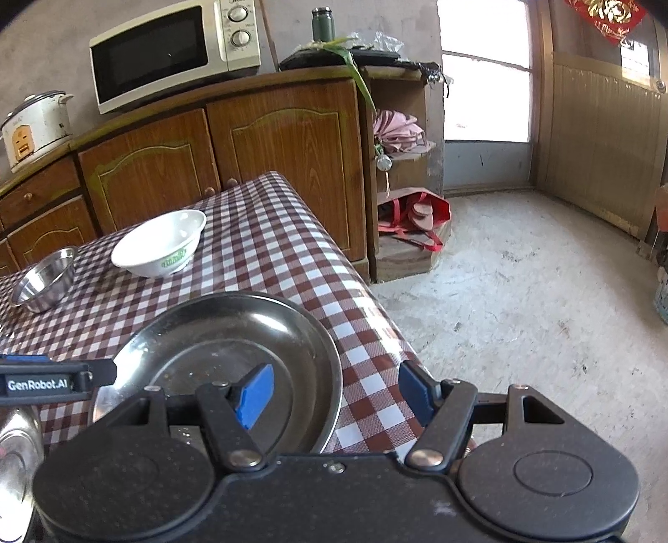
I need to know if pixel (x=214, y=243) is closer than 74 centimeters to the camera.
Yep
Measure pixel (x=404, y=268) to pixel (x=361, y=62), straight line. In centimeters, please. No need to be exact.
~67 centimeters
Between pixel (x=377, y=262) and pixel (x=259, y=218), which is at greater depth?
Pixel (x=377, y=262)
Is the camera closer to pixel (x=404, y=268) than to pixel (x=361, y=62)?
Nope
